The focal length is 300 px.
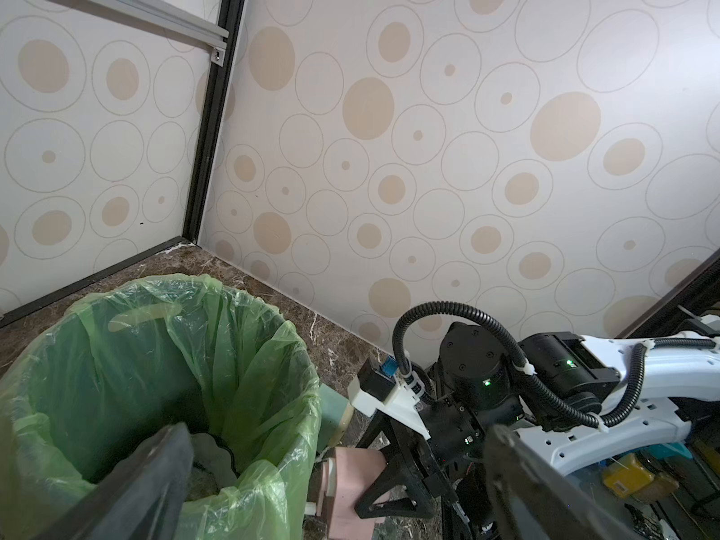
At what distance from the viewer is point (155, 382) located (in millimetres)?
300

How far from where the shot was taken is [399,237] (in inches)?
27.58

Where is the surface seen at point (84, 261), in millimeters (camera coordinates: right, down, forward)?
(-522, -15, 527)

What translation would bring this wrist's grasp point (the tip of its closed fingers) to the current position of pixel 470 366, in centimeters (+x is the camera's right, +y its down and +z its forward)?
(10.2, 2.8, 17.6)

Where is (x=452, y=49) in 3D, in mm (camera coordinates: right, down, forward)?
(161, -367, 552)

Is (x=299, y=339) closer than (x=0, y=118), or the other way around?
(x=299, y=339)

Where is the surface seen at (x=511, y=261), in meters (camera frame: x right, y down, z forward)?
(0.319, -0.018, 0.674)

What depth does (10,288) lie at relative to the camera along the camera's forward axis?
42.0 cm

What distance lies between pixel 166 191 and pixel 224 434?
54.0 centimetres

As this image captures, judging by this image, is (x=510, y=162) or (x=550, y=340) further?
(x=510, y=162)

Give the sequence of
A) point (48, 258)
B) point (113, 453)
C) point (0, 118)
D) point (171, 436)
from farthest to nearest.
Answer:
point (48, 258) > point (0, 118) > point (113, 453) > point (171, 436)

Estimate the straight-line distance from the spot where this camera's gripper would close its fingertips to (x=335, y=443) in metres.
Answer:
0.41

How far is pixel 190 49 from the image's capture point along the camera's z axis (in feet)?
1.79

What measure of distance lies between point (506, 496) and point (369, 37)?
670mm

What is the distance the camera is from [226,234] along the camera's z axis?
2.587 feet

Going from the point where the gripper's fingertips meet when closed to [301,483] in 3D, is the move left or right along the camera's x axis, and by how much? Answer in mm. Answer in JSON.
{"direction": "left", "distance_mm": 32}

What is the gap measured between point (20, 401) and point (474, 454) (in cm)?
34.9

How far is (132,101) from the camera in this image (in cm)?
48.3

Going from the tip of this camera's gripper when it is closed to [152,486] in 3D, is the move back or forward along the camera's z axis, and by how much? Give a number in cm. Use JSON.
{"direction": "back", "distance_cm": 2.3}

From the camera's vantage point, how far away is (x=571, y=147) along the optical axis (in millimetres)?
576

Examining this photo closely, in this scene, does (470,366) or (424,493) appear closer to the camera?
(470,366)

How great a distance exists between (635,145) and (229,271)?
831 millimetres

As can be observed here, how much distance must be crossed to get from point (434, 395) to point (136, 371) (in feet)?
0.98

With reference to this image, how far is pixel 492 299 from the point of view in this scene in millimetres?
713

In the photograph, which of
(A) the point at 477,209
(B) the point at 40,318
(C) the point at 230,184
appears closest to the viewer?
(B) the point at 40,318

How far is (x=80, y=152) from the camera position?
439 millimetres

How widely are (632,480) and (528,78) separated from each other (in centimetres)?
80.8
